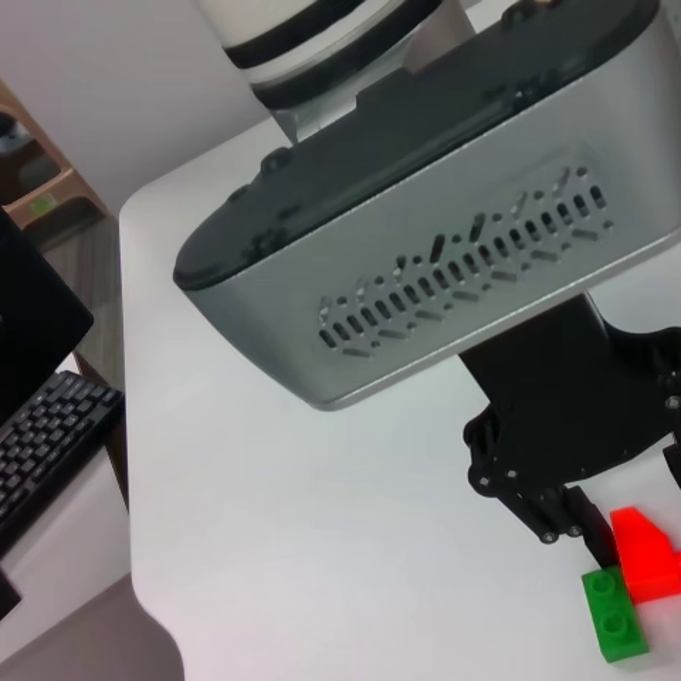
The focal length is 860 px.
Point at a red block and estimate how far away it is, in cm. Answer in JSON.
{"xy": [650, 552], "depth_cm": 31.5}
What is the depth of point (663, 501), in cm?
34.1
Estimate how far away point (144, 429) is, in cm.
49.8
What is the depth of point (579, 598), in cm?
32.9
